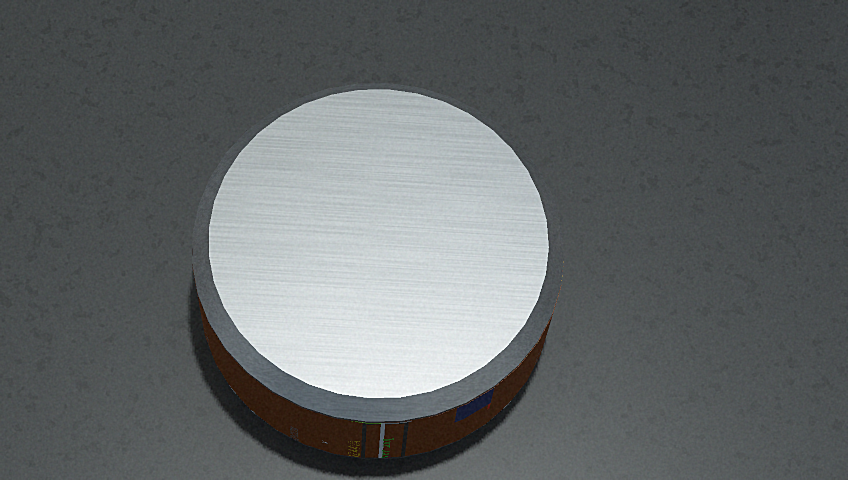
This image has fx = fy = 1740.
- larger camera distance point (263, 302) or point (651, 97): Point (651, 97)
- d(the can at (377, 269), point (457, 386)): 3.3cm
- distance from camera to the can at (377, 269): 39.0cm
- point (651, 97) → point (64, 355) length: 16.3cm
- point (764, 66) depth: 45.8cm
